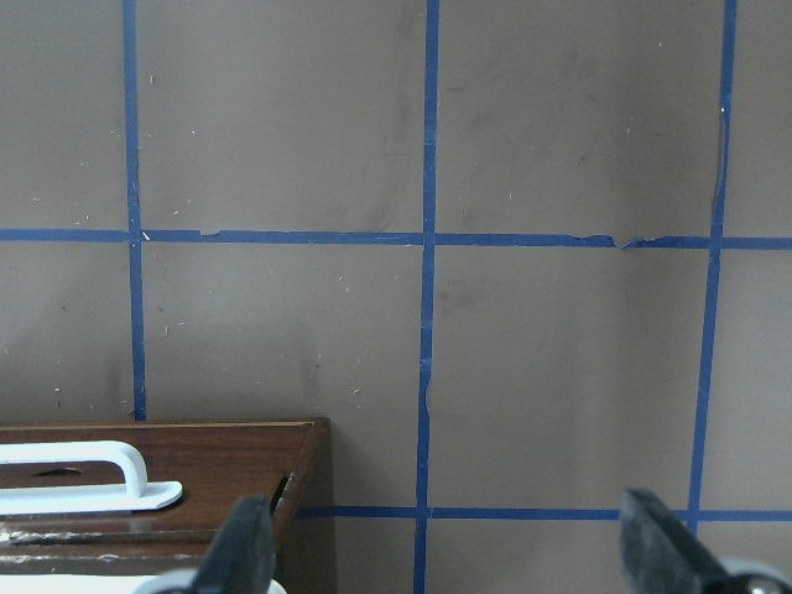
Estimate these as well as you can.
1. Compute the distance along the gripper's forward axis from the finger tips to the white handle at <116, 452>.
18.1 centimeters
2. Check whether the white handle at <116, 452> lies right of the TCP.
No
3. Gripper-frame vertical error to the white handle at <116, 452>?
Down by 5.5 centimeters
